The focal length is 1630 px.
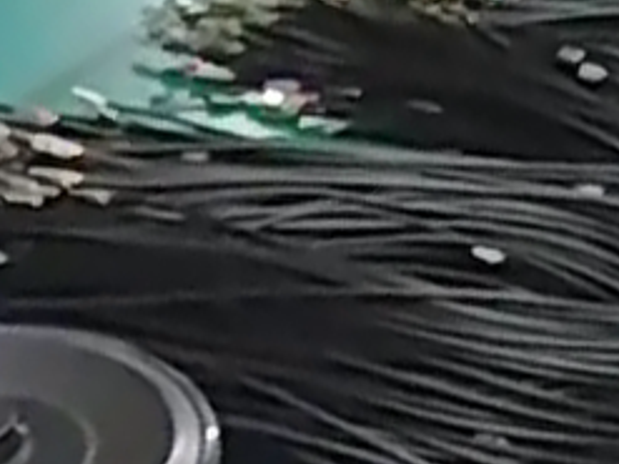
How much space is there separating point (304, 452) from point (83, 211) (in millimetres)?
188

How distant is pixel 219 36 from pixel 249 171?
26.7 centimetres

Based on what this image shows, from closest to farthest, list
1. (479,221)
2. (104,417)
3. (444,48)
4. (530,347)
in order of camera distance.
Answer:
(104,417) < (530,347) < (479,221) < (444,48)

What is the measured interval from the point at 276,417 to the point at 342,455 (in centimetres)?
2.9

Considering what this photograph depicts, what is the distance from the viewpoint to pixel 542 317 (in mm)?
626

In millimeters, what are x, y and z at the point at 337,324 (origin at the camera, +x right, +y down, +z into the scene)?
(11, 36, 642)

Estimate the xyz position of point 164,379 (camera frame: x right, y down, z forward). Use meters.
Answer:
(-0.039, 0.039, 0.440)

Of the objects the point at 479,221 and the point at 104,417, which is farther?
the point at 479,221

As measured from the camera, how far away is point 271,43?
1054mm

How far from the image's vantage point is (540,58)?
960mm

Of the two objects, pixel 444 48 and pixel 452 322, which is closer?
pixel 452 322

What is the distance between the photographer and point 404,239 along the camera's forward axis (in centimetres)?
77.6

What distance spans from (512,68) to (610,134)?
82 millimetres

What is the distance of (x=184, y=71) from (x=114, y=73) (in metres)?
0.06

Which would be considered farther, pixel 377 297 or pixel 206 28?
pixel 206 28

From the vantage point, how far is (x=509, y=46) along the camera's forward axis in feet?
3.23

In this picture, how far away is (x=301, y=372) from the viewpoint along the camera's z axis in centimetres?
63.4

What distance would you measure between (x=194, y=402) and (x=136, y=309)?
238mm

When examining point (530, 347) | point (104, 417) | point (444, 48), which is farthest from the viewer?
point (444, 48)

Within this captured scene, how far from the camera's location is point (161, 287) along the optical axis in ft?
2.22

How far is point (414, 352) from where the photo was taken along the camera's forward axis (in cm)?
62.8

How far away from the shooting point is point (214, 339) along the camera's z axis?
25.58 inches

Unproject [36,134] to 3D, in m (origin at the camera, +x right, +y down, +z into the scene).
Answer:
(-0.139, -0.050, 0.844)
